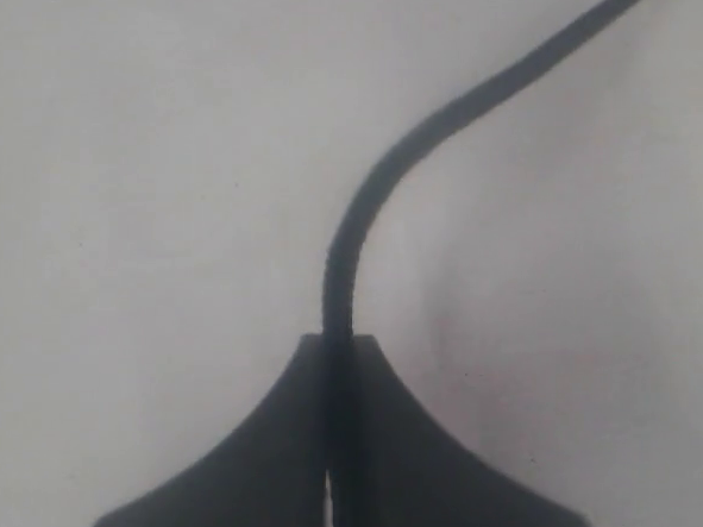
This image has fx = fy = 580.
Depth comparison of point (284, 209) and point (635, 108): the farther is point (284, 209).
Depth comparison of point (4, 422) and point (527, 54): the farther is point (4, 422).
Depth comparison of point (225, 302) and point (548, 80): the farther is point (225, 302).
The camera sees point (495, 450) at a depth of 21.2 cm.
